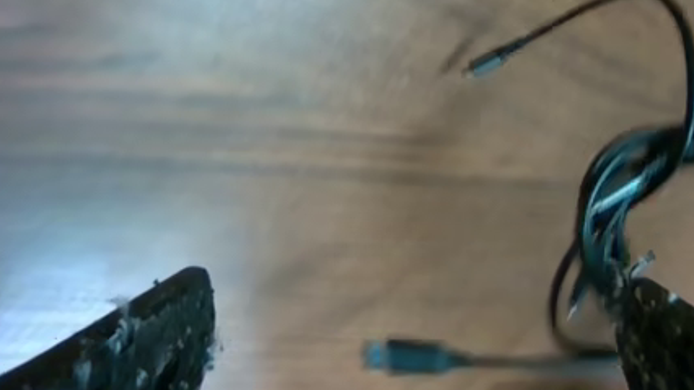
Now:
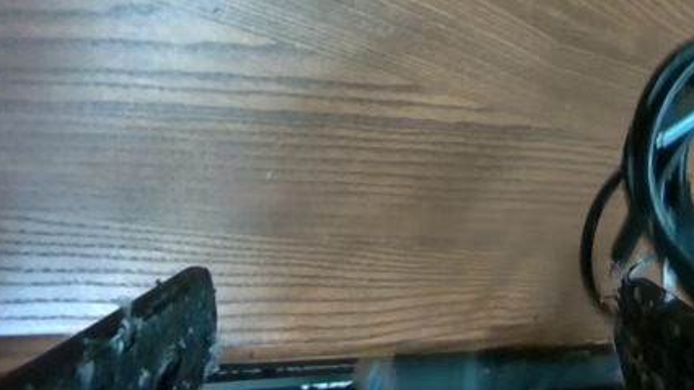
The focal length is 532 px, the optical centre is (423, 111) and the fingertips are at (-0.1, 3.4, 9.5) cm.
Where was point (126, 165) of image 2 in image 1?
[124, 218]
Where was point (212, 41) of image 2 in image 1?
[211, 94]
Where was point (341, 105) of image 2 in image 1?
[345, 160]
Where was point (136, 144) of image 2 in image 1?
[132, 196]
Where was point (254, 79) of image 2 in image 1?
[255, 133]
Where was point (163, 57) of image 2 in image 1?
[161, 110]
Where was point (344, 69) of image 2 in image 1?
[350, 122]
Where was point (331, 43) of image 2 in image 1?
[337, 95]
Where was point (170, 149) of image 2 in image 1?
[168, 204]
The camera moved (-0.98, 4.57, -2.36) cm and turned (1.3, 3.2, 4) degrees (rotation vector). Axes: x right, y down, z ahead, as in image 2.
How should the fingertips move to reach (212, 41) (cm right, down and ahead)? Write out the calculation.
In image 1: (211, 94)
Lens distortion: small
Without the rotation = (211, 94) rotated by (-1.3, -3.2, -4) degrees = (176, 122)
Parallax in y = 122 - 41 = 81 px
Pixels from centre = 122 - 111 = 11 px
Depth = (focal length · move down - pixels from centre · move ahead) / parallax = (532 · 4.57 - 11 · (-2.36)) / 81 = (2431.24 - (-25.96)) / 81 = 2457.2 / 81 = 30.3 cm
Right of the camera = (x - centre x) · depth / focal length = (212 - 423) · 30.3 / 532 = -12.0 cm
Down from the camera = (y - centre y) · depth / focal length = (41 - 111) · 30.3 / 532 = -4.0 cm
Offset = (right, down, depth) - fingertips = (-12.0, -4.0, 30.3) - (-0.1, 3.4, 9.5) = (-11.9, -7.4, 20.8) cm
Between the fingers? no
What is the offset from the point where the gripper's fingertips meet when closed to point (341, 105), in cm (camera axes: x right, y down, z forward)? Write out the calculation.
In image 1: (345, 160)
Lens distortion: small
Without the rotation = (345, 160) rotated by (-1.3, -3.2, -4) degrees = (318, 179)
Parallax in y = 179 - 105 = 74 px
Pixels from centre = 179 - 111 = 68 px
Depth = (focal length · move down - pixels from centre · move ahead) / parallax = (532 · 4.57 - 68 · (-2.36)) / 74 = (2431.24 - (-160.48)) / 74 = 2591.72 / 74 = 35.0 cm
Right of the camera = (x - centre x) · depth / focal length = (341 - 423) · 35.0 / 532 = -5.4 cm
Down from the camera = (y - centre y) · depth / focal length = (105 - 111) · 35.0 / 532 = -0.4 cm
Offset = (right, down, depth) - fingertips = (-5.4, -0.4, 35.0) - (-0.1, 3.4, 9.5) = (-5.3, -3.8, 25.5) cm
Between the fingers? no
